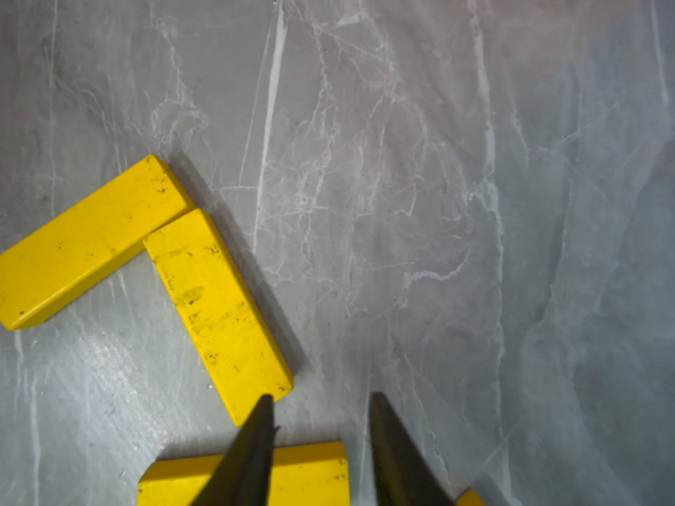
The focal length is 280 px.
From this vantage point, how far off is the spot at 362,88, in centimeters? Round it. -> 16 cm or so.
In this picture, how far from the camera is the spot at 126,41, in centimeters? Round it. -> I'd say 14 cm.
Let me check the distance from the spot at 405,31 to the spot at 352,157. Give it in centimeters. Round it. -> Around 8 cm, point to point.
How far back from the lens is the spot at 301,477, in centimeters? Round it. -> Its depth is about 13 cm.
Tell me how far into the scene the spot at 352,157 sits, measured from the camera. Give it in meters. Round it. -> It's roughly 0.16 m from the lens.
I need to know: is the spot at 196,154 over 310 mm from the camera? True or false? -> False.
